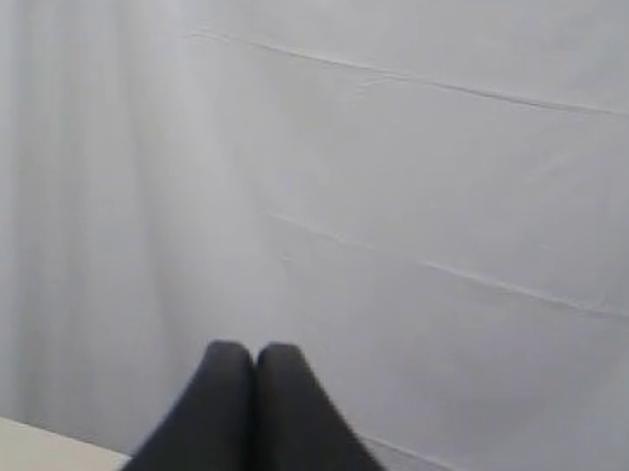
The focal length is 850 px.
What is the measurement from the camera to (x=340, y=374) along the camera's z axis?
1.32m

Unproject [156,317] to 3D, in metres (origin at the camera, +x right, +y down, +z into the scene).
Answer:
(-0.254, 0.133, 1.369)

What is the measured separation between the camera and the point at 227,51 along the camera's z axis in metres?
1.25

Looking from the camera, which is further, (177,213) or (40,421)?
(40,421)

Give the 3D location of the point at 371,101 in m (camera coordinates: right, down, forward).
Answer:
(0.081, -0.190, 1.212)

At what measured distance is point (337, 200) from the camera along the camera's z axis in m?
1.26

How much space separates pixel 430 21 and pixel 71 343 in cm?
78.6

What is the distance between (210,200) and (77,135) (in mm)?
248

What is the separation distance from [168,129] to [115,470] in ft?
1.74

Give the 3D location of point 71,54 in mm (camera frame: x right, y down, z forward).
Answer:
(-379, -283, 1297)

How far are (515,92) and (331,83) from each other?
251mm

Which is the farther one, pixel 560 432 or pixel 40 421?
pixel 40 421

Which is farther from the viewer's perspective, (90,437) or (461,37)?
(90,437)

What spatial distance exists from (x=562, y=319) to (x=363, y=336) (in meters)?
0.28

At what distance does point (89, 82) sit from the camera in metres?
1.30

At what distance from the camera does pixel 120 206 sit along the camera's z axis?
1.35 metres

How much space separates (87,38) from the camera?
4.210ft

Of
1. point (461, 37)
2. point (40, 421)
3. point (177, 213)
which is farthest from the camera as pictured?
point (40, 421)

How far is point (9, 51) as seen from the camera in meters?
1.31

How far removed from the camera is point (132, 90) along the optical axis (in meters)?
1.29

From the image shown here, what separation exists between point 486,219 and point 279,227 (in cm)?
30.3

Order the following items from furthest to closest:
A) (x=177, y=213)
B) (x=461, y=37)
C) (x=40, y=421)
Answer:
(x=40, y=421) → (x=177, y=213) → (x=461, y=37)

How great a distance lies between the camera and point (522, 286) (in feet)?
3.96
